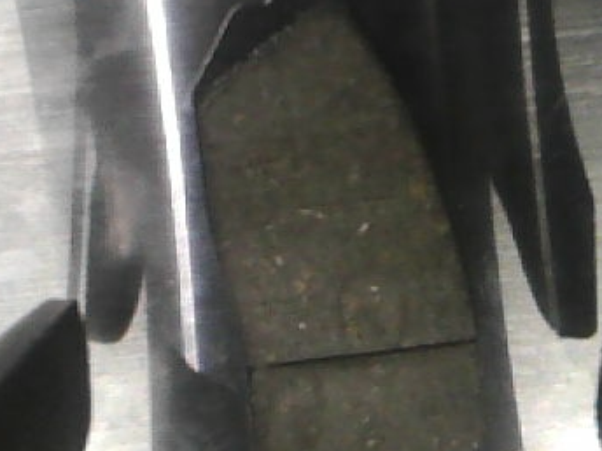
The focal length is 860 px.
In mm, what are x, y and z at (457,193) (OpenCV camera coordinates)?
(24, -5, 131)

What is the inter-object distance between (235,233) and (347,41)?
3.3 centimetres

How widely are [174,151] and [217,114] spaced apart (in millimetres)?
11

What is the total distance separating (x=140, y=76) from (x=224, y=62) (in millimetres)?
13

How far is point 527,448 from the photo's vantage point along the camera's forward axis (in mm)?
140

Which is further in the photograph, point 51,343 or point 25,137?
point 25,137

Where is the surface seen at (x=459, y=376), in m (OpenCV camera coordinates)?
(0.023, 0.022, 0.130)

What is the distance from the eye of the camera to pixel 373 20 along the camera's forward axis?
0.125m

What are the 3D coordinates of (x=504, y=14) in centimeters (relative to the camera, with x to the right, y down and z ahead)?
(3.0, -3.1, 12.5)

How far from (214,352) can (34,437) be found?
0.045 meters

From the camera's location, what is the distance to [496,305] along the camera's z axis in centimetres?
13.5

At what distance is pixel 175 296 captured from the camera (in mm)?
137

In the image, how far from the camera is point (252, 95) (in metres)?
0.123

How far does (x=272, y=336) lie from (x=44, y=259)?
3.7 cm

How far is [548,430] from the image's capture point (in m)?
0.139

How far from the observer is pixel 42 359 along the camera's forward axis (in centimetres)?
10.0

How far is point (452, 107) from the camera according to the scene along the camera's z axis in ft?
0.419

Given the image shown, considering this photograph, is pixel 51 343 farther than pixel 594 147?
No

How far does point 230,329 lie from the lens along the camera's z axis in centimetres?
13.7

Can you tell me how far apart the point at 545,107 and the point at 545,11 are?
1.4 cm

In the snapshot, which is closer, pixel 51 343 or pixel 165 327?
pixel 51 343
